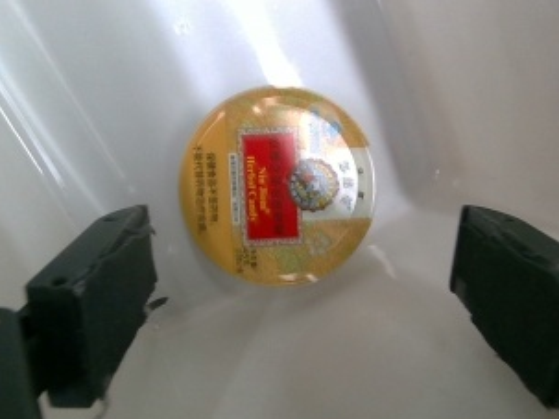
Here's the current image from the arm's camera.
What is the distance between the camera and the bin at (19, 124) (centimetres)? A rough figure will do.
15 cm
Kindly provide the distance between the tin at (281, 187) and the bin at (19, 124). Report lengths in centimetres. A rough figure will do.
10 cm
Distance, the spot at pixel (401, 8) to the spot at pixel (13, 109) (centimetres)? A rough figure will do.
15 cm
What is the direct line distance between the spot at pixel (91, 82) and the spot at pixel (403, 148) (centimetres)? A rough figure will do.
13 cm
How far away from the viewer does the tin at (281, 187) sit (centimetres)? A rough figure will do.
15 cm
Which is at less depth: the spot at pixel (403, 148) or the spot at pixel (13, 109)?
the spot at pixel (13, 109)
